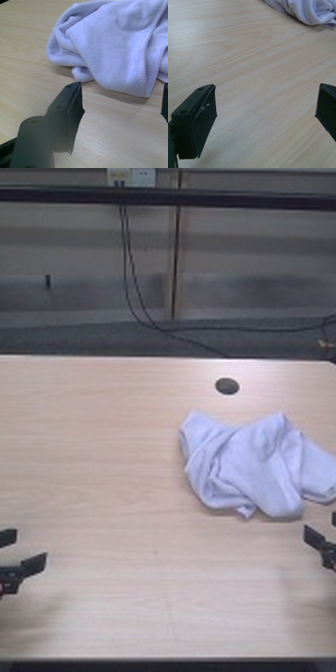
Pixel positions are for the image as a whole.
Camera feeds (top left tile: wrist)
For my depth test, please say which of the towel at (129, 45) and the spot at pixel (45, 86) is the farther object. spot at pixel (45, 86)
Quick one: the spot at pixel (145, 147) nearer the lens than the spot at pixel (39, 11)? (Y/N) Y.
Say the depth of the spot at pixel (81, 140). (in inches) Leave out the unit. 6.4
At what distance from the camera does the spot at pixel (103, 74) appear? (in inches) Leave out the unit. 7.2
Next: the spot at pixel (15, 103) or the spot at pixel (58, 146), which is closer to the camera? spot at pixel (58, 146)
